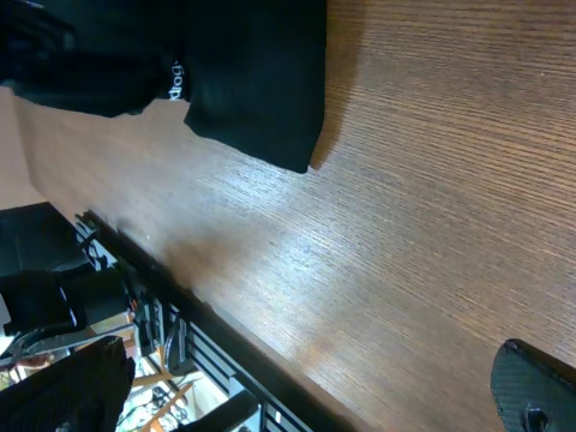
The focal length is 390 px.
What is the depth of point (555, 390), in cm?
7.2
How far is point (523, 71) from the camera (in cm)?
17.2
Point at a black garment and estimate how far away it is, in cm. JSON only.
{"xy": [246, 46], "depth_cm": 26.5}
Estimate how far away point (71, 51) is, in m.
0.22
